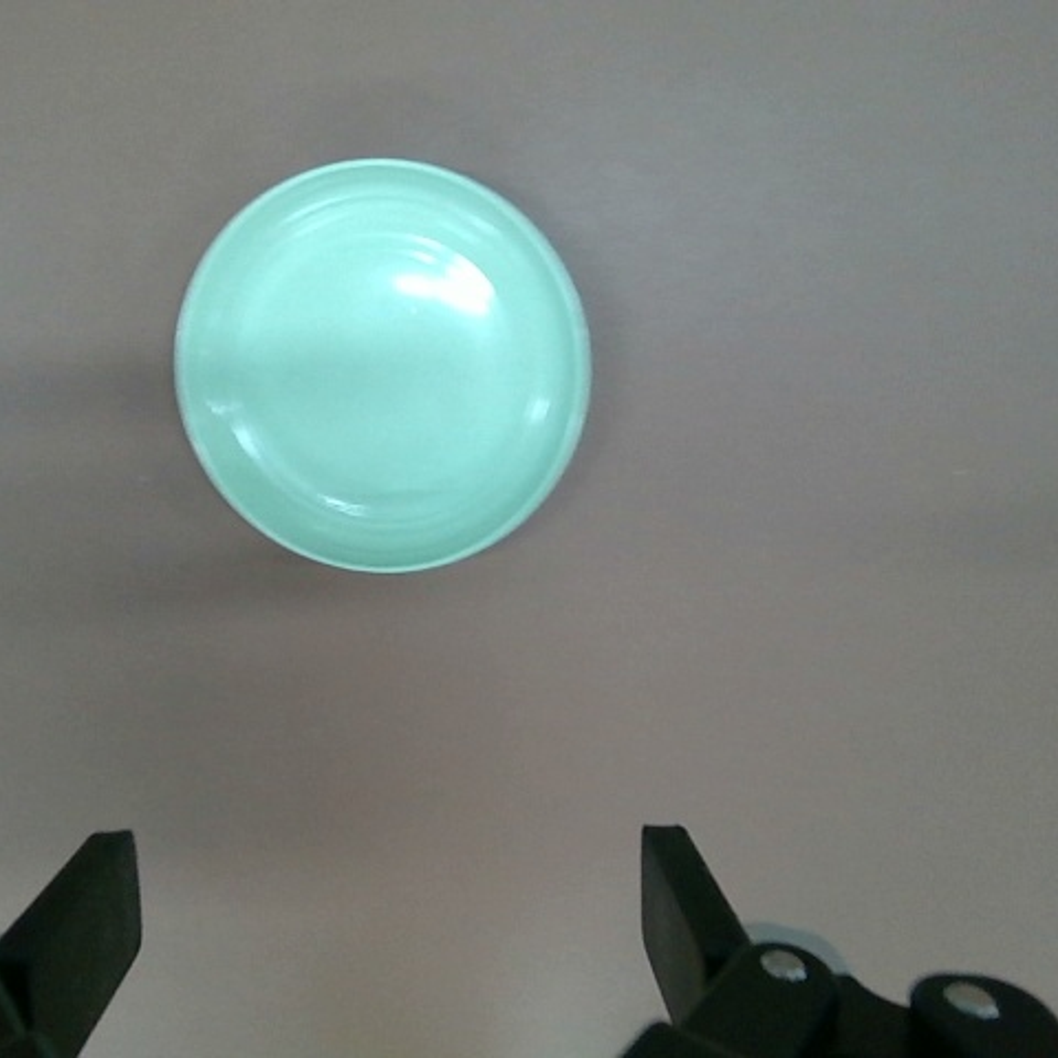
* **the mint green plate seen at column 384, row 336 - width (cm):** 20
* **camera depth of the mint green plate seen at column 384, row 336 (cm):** 43
